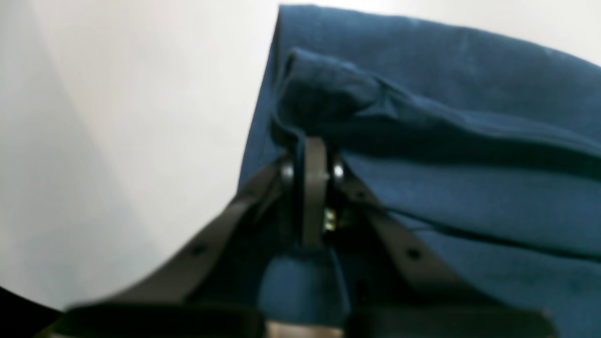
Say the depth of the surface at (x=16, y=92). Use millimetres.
116mm

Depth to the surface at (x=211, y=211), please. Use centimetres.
12.4cm

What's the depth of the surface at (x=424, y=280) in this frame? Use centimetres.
5.6cm

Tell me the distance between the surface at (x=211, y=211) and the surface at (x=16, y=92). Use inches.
4.2in

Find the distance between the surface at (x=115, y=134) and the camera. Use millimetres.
121mm

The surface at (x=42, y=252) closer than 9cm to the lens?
No

